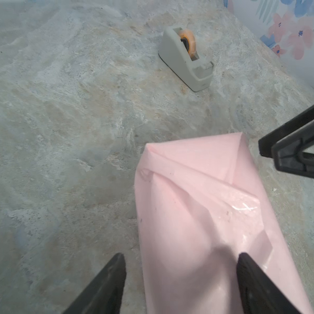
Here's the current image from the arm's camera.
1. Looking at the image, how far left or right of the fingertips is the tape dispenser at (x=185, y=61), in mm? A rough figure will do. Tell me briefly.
That's 10 mm to the right.
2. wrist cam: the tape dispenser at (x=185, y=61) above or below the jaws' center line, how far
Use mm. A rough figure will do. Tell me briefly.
About 96 mm up.
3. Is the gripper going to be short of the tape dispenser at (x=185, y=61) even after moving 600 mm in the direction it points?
Nope.
